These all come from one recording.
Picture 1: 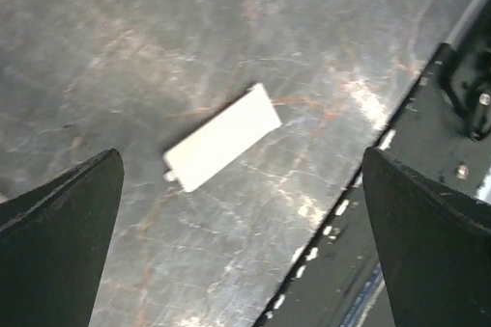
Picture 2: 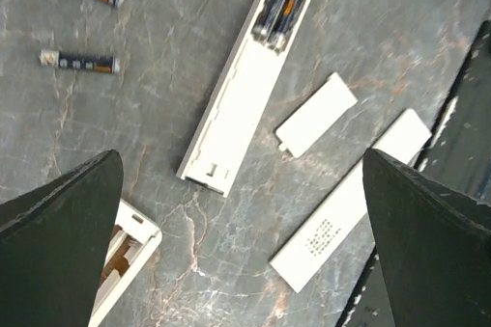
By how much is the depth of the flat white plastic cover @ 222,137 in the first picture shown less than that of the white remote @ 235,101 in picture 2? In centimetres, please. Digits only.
3.6
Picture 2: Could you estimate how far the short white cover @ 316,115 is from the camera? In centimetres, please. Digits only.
28.1
